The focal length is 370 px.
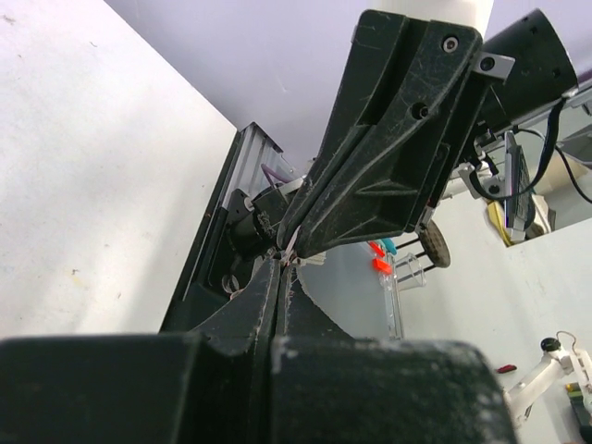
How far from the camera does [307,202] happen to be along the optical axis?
0.488ft

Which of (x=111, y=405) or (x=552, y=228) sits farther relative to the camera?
(x=552, y=228)

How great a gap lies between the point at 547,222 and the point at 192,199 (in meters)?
2.657

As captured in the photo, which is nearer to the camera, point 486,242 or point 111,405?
point 111,405

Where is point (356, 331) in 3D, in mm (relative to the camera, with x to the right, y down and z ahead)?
(126, 213, 733)

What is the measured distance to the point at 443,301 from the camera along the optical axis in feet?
8.282

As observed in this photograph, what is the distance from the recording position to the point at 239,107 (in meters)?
0.729

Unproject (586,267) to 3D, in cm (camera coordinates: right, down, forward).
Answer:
(169.0, 24.0, 207.3)

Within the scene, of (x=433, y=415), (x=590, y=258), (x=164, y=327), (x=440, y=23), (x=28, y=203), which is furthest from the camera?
(x=590, y=258)

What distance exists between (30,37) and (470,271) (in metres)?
2.650

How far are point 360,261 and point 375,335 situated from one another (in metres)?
0.182

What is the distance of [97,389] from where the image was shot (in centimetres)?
3.1

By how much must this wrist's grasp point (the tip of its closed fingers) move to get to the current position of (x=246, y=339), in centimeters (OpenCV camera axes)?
(-0.5, 0.6, -7.6)

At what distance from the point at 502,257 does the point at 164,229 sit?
2515 mm

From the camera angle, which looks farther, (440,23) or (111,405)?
(440,23)

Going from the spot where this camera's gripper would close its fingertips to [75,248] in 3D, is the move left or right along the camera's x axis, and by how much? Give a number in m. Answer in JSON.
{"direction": "left", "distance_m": 0.219}

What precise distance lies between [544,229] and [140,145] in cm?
262.2

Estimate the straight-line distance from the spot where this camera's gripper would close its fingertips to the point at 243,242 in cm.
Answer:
38.7

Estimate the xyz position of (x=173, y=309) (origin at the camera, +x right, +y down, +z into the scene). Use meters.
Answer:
(-0.143, 0.099, 0.431)

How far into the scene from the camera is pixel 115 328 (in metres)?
0.366

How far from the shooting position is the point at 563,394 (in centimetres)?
190.6

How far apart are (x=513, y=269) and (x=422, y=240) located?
0.786 m

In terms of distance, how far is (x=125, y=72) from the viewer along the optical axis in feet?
1.749

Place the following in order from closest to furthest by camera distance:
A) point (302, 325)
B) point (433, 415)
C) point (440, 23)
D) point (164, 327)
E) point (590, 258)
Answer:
point (433, 415) → point (302, 325) → point (440, 23) → point (164, 327) → point (590, 258)

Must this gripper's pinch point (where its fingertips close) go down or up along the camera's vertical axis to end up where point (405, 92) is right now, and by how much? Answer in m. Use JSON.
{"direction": "up", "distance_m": 0.076}

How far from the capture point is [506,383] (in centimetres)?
201.5

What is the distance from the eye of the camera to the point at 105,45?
526mm
